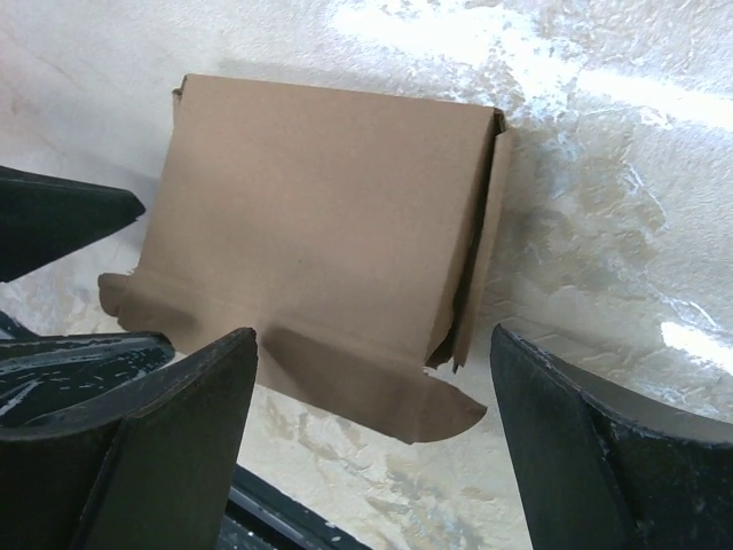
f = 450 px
The estimated depth of point (179, 251) from the camera is 7 inches.
A straight line from point (459, 37) to point (345, 515) would be 9 inches long.
The segment joining point (623, 319) and point (179, 251) has a length of 6 inches.
The depth of point (283, 131) is 6 inches.
Measured from the camera, the closer of point (345, 515) and point (459, 37) is point (459, 37).
Point (623, 319) lies at roughly 6 inches from the camera.
